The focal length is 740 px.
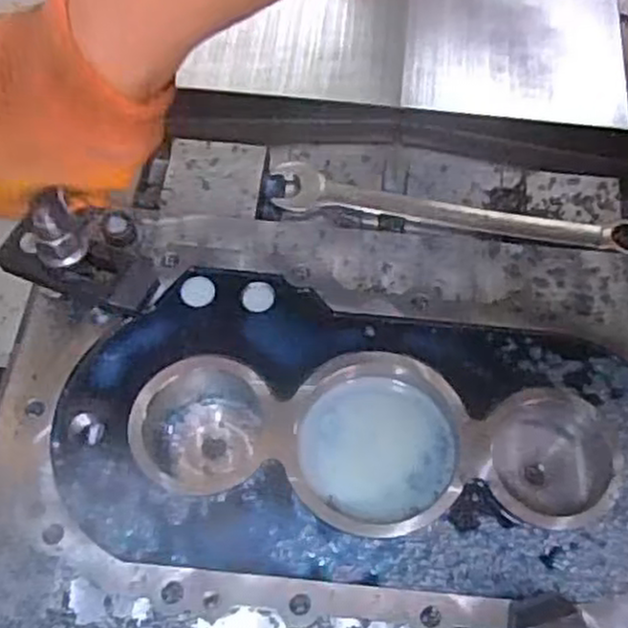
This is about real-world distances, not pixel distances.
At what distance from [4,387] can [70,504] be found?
114 mm

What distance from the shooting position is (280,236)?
560mm

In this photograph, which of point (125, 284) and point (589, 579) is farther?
point (125, 284)

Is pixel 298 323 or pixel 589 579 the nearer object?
pixel 589 579

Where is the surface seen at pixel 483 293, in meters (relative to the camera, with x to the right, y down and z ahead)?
(0.124, -0.015, 0.537)

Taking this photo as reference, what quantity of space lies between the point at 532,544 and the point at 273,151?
0.50m

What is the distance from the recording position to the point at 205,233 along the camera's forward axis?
562 mm

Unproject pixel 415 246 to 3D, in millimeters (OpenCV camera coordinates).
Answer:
(77, -51, 558)

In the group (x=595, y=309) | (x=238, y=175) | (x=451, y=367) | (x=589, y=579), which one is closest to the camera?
(x=589, y=579)

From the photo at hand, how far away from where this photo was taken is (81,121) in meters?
0.36

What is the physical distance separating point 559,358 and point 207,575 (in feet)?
0.83

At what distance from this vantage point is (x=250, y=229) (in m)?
0.57

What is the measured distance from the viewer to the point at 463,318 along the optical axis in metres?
0.48

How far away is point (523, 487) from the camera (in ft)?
1.54

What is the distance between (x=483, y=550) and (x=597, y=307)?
8.44 inches

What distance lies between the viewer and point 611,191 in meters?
0.62

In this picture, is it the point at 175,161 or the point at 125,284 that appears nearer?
the point at 125,284

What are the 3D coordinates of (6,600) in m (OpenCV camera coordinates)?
(-0.182, 0.170, 0.448)

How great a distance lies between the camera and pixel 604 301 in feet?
1.76

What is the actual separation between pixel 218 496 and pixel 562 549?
0.20 metres

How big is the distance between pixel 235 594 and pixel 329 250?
25.3 cm

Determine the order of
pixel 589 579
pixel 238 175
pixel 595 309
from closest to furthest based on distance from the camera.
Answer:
pixel 589 579, pixel 595 309, pixel 238 175

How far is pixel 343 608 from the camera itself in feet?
1.32
